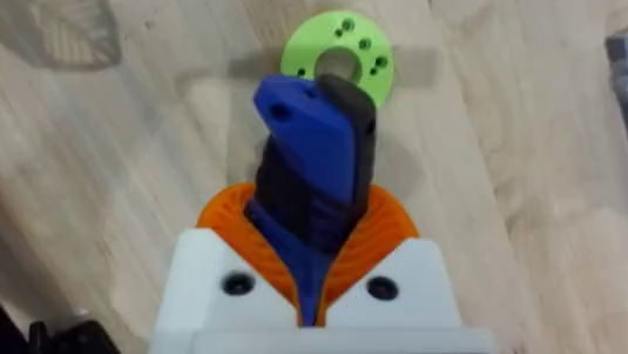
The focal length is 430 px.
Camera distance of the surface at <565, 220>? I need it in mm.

Roughly 412 millimetres from the viewpoint.

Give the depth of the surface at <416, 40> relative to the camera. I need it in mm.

I'd estimate 344 millimetres.

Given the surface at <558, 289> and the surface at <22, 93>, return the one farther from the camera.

The surface at <558, 289>, it's more distant.

